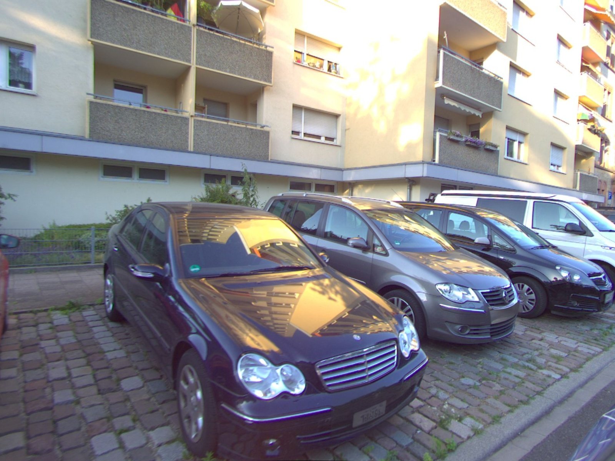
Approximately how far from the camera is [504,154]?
16716mm

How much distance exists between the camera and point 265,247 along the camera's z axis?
4.46 m

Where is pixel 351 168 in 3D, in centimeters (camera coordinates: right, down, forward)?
(172, -233, 1496)

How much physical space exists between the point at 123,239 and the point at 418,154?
11217 mm

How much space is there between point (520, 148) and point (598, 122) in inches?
330

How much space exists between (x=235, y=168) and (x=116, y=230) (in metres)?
8.30

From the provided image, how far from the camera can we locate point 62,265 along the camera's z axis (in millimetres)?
6878

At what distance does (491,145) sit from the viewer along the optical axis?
14959 mm

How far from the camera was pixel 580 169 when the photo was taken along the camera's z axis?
72.8ft

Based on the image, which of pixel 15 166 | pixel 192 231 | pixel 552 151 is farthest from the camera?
pixel 552 151

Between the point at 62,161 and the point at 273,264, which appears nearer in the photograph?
the point at 273,264

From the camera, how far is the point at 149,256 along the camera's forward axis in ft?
11.6

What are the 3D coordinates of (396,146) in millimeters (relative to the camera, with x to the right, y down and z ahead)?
(3276, -2979, 14066)

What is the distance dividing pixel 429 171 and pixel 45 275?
34.5 feet

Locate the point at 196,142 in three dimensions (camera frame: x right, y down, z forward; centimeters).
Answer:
(-356, -273, 1225)

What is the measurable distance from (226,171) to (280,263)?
421 inches

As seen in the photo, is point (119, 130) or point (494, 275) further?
point (119, 130)

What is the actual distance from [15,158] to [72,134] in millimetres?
1511

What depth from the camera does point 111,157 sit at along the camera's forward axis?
34.8 feet

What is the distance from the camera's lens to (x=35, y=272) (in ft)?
21.5

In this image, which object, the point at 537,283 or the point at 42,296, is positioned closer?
the point at 42,296

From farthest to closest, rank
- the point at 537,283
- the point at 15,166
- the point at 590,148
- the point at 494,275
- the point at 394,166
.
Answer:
1. the point at 590,148
2. the point at 394,166
3. the point at 15,166
4. the point at 537,283
5. the point at 494,275

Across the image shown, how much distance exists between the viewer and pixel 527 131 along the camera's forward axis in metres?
18.4
